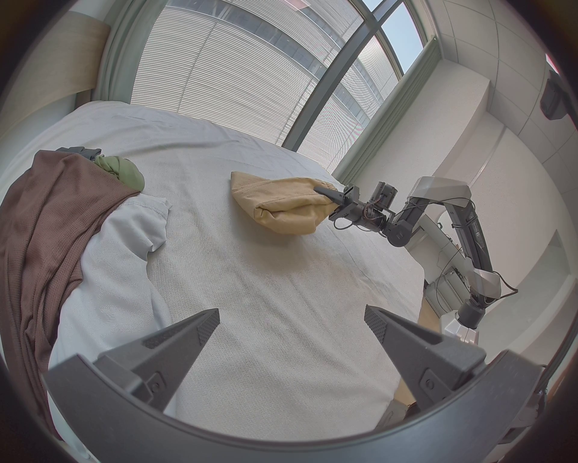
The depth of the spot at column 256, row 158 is 657 mm.
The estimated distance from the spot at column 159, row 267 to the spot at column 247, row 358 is 161 mm.
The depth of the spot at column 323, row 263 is 363 mm.
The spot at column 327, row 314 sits 258 mm from the camera.
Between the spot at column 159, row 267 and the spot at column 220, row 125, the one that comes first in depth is the spot at column 159, row 267.
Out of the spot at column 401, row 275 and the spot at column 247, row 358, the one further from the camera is the spot at column 401, row 275.
